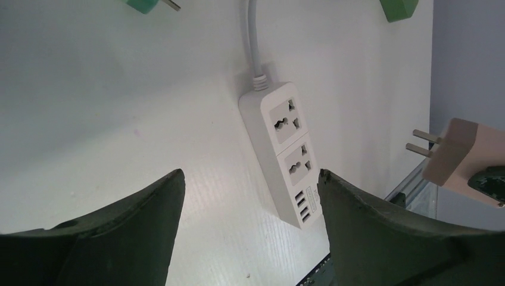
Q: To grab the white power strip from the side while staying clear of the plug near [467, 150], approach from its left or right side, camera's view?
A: left
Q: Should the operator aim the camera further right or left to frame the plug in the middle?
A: right
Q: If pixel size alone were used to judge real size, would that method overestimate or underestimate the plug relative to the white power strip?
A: overestimate
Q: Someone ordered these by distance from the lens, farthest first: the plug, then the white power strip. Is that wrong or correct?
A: wrong
